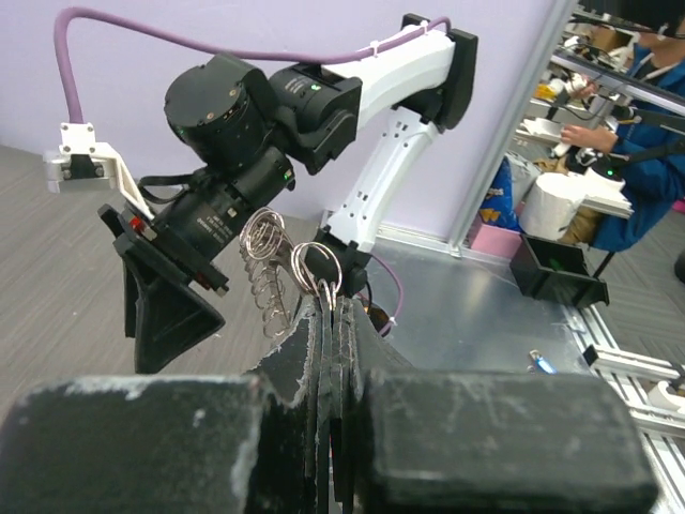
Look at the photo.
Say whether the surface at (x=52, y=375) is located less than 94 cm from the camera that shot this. Yes
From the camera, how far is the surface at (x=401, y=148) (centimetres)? It's about 53.7 cm away.
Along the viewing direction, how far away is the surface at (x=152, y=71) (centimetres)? Approximately 75.7 cm.
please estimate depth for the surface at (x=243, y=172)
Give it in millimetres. About 324 mm.
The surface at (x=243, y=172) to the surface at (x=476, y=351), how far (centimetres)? My estimate is 51.4 cm.
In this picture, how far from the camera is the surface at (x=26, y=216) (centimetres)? Close to 68.7 cm.
